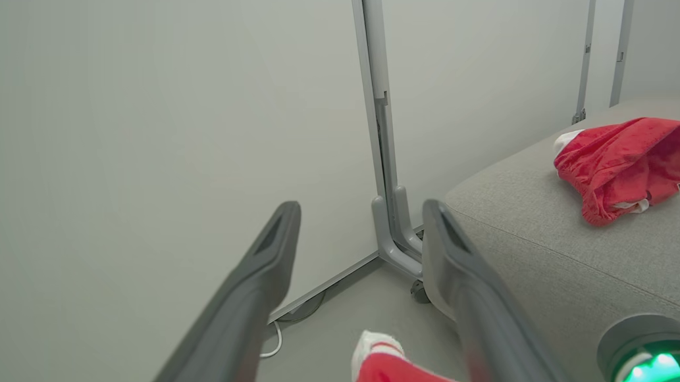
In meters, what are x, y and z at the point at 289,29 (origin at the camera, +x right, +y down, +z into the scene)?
(-0.094, -0.306, 0.609)

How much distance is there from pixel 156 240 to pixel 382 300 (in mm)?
536

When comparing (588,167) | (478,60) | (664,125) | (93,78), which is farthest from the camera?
(478,60)

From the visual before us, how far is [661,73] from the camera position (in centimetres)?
106.6

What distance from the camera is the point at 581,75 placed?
1.280 m

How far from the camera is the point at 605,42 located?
1206mm

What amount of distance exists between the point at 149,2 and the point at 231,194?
335mm

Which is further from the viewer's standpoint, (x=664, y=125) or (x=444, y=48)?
(x=444, y=48)

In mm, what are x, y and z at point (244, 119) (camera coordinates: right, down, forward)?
(-175, -135, 615)

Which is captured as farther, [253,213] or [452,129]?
[452,129]

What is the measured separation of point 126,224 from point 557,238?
66.8cm

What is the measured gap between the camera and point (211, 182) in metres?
0.615

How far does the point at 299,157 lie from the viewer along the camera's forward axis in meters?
0.696

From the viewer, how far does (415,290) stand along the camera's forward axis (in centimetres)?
80.1

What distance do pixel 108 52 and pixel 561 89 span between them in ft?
4.807

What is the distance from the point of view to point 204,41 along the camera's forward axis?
545 millimetres

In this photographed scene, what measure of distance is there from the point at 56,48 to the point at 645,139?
782 millimetres

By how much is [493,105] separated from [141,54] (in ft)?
3.127

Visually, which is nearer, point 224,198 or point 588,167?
point 588,167

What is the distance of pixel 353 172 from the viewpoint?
785 millimetres

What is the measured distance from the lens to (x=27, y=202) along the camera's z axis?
48.6 centimetres

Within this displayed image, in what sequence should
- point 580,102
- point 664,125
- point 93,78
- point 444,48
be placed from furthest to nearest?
point 580,102
point 444,48
point 93,78
point 664,125

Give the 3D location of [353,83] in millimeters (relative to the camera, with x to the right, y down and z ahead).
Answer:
(33, -242, 716)
